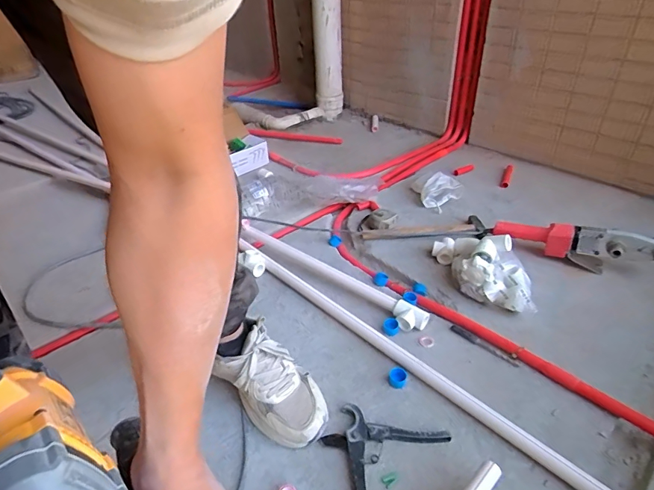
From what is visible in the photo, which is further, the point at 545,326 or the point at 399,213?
the point at 399,213

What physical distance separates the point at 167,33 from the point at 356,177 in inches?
44.69

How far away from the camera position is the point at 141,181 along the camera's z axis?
28.1 cm

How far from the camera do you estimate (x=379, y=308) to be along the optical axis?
0.86 m

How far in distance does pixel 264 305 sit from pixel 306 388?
26.5 centimetres

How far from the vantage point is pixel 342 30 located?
66.36 inches

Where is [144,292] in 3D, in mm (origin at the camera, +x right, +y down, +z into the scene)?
(-128, 33, 300)

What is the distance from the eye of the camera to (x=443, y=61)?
4.726 feet

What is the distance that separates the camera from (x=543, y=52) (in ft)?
4.02

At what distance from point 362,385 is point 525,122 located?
43.30 inches

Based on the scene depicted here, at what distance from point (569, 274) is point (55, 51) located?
98.8cm

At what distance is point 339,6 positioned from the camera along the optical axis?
1589mm

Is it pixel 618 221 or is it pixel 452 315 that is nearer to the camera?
pixel 452 315

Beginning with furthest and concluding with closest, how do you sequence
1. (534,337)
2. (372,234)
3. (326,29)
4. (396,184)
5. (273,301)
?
(326,29) → (396,184) → (372,234) → (273,301) → (534,337)

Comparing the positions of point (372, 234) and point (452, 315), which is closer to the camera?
point (452, 315)

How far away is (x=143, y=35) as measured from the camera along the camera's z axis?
196mm

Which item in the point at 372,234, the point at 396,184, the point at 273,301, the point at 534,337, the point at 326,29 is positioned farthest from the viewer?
the point at 326,29

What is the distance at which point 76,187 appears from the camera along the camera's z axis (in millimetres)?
1368

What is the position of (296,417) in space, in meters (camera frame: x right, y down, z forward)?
(-0.046, 0.256, 0.633)

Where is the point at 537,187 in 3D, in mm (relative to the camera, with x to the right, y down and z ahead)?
(672, -185, 1361)

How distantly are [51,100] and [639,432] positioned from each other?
2.49 m

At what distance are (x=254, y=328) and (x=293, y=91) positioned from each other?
165.1 cm

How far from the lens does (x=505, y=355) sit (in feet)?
2.51
